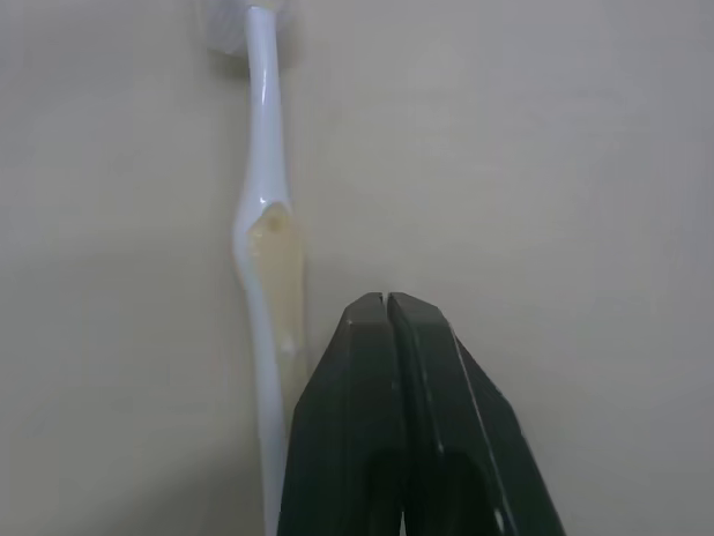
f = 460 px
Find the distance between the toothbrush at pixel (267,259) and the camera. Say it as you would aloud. ten centimetres
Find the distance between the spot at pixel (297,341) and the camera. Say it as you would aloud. nine centimetres
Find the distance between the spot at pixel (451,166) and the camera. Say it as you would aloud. eleven centimetres
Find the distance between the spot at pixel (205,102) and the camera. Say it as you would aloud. eleven centimetres
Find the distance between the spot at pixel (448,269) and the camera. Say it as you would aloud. ten centimetres
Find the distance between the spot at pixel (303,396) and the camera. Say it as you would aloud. seven centimetres
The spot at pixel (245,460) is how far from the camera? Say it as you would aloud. nine centimetres
